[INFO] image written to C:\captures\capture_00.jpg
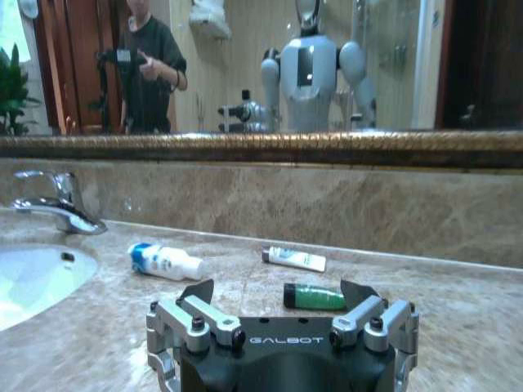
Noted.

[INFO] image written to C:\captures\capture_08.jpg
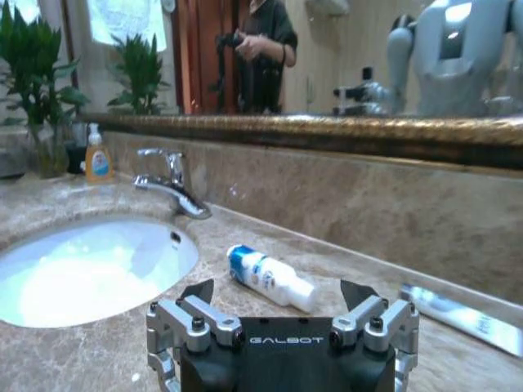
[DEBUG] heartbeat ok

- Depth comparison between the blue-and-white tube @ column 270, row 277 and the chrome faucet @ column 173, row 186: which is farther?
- The chrome faucet
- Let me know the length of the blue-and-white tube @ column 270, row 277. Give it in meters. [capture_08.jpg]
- 0.143 m
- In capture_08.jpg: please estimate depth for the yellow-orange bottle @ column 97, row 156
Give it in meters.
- 1.001 m
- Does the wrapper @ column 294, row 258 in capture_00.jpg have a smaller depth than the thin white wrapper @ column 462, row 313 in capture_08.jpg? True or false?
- False
